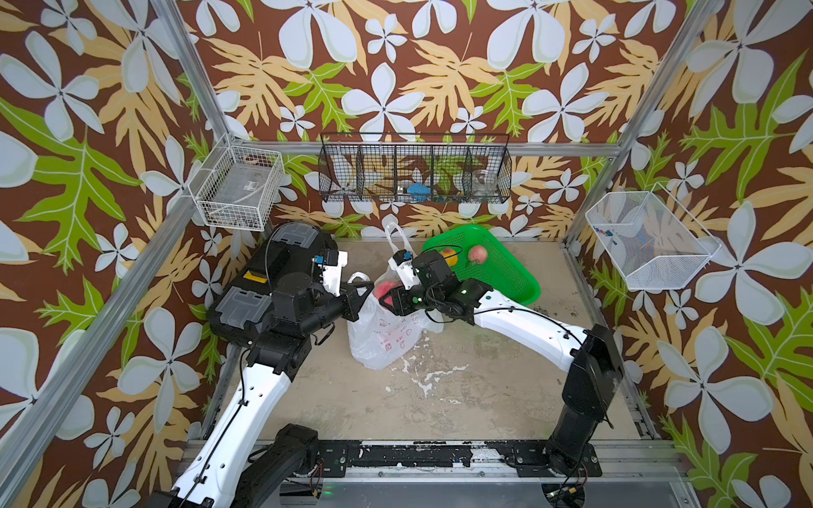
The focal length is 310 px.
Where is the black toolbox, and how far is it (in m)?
(295, 246), 0.969 m
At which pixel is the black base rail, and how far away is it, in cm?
(528, 458), 75.6 cm
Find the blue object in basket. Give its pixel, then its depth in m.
(418, 192), 0.962 m
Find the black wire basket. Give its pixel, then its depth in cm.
(377, 167), 98.7 cm
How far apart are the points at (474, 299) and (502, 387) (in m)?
0.43
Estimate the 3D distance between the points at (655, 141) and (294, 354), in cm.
103.7
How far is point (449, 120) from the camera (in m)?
0.90
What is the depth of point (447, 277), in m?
0.63
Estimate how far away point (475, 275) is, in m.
1.11
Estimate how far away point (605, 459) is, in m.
0.77
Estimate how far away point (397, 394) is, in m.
0.86
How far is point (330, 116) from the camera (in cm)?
89.4
